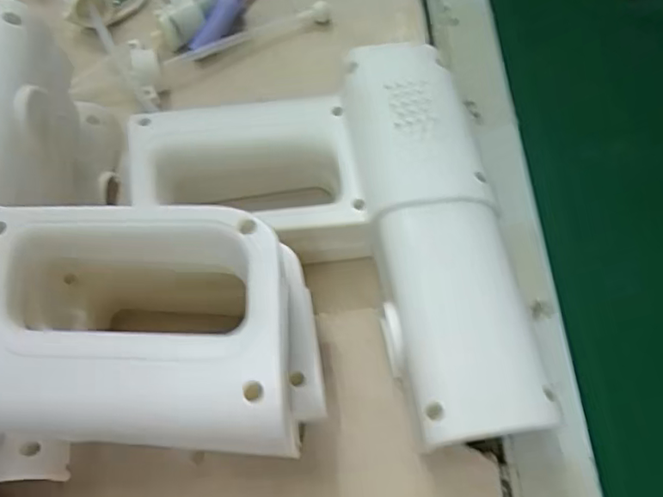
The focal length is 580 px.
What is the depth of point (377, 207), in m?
0.262
